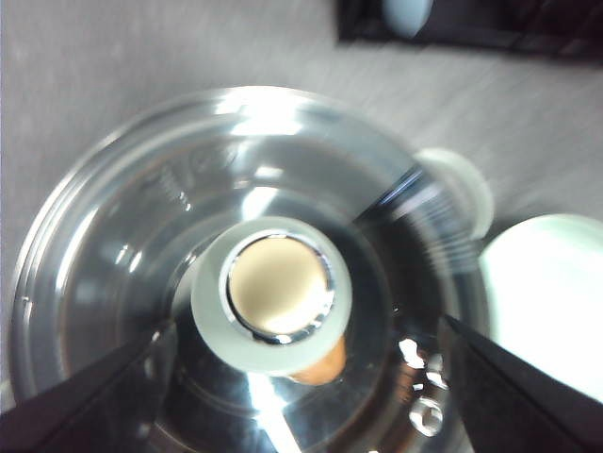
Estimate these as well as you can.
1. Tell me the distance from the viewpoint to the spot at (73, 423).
It's 7.6 centimeters away.
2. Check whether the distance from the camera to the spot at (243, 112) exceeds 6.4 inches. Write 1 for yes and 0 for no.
1
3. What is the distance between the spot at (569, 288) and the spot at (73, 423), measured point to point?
My estimate is 43.0 centimeters.
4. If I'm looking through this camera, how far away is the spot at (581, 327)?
Approximately 39.1 centimeters.
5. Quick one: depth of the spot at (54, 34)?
About 39.3 centimeters from the camera.
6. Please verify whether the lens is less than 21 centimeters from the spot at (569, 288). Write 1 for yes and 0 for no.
0
